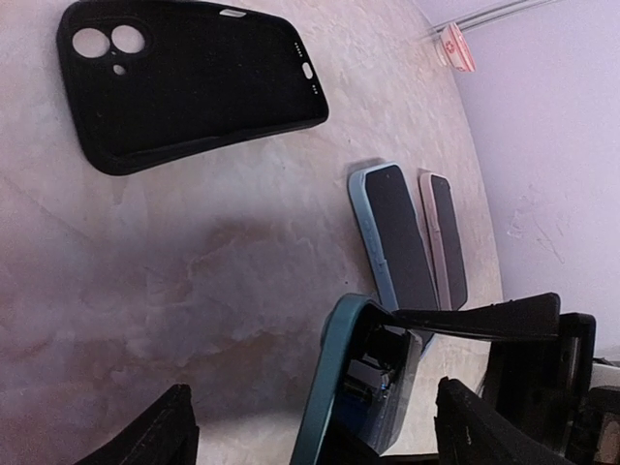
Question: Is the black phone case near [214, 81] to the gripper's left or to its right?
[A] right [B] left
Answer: [B] left

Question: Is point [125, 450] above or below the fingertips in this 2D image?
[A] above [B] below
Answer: [B] below

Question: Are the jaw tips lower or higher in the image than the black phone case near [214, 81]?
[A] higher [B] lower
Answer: [B] lower

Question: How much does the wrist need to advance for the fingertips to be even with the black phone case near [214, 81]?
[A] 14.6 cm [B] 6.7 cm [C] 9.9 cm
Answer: [C] 9.9 cm

